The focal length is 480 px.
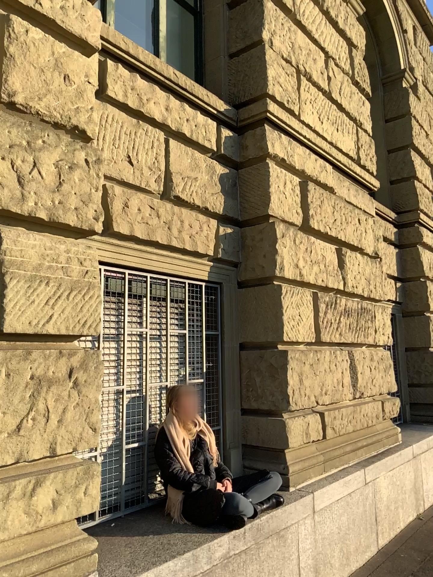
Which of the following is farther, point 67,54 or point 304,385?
point 304,385

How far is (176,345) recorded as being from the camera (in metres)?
3.54

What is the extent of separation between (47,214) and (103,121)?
95 centimetres

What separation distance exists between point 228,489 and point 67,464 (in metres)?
1.07

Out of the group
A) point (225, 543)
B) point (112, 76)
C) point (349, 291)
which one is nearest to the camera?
point (225, 543)

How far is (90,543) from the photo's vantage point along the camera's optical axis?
2.10 metres

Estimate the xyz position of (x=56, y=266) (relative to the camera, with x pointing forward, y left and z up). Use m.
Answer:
(2.12, 0.71, 0.07)

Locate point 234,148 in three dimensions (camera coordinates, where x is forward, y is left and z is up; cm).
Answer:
(399, -16, 111)

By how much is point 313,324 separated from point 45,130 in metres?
2.60

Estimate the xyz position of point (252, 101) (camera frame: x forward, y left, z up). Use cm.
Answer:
(402, -31, 152)

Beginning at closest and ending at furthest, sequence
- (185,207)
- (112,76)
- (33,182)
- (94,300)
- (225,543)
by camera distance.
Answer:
1. (33,182)
2. (94,300)
3. (225,543)
4. (112,76)
5. (185,207)

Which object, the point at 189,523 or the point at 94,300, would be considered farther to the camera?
the point at 189,523

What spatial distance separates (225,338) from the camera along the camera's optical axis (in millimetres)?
3809

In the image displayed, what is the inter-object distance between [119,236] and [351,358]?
258 cm

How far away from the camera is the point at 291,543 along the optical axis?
2975mm

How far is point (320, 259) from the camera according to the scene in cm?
420

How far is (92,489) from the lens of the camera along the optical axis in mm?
2088

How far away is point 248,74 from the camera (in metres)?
4.06

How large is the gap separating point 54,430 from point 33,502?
0.28 meters

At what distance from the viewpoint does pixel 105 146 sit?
2869 mm

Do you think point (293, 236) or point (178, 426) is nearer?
point (178, 426)

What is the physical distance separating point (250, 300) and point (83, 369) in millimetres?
1920

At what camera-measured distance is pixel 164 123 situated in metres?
3.34
